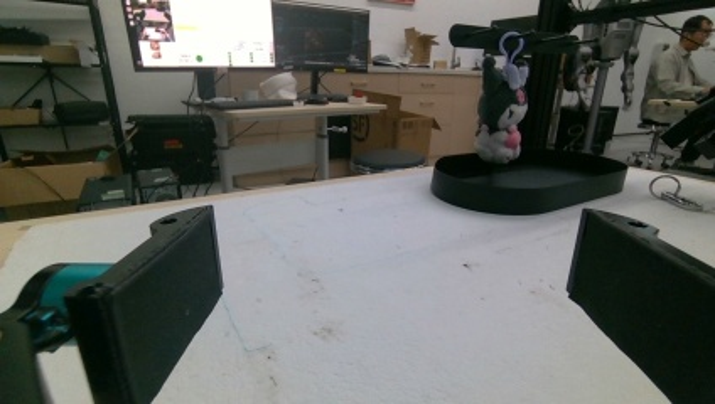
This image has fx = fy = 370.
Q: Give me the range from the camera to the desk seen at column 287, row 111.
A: 1.42 m
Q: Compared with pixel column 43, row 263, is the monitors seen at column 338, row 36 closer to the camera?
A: no
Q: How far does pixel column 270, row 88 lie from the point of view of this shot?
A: 1.61 m
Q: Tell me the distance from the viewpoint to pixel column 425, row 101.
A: 2.53 m
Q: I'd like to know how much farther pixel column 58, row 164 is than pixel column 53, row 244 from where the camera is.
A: 1.60 m
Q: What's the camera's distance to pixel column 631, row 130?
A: 2.86 m
